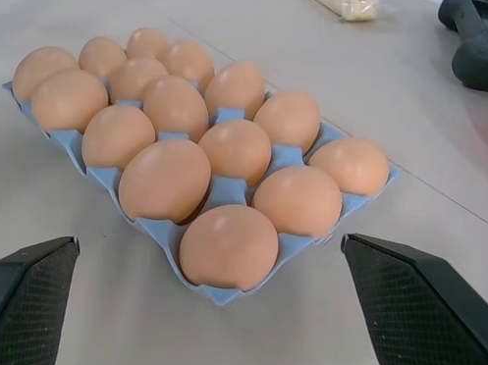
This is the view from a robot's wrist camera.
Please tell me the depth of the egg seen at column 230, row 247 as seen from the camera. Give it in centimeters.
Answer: 16.3 centimeters
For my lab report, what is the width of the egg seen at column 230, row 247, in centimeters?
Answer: 4.1 centimeters
